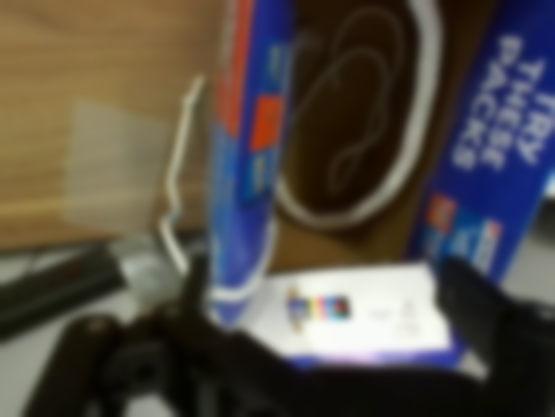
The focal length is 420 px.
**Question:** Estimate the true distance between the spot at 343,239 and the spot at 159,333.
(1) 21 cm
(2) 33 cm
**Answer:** 2

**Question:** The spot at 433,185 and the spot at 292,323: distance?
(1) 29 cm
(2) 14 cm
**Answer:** 2

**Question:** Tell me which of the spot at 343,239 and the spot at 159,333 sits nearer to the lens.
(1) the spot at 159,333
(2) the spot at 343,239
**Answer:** 1

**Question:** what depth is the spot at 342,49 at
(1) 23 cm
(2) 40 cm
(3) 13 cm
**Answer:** 2

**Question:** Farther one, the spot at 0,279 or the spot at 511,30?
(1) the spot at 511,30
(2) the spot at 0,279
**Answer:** 2

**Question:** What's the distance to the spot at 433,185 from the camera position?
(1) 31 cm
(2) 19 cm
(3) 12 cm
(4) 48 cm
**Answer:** 1

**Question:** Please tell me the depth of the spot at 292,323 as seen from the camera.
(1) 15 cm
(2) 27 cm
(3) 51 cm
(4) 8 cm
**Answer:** 2

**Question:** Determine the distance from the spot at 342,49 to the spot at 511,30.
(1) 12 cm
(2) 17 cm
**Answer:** 2

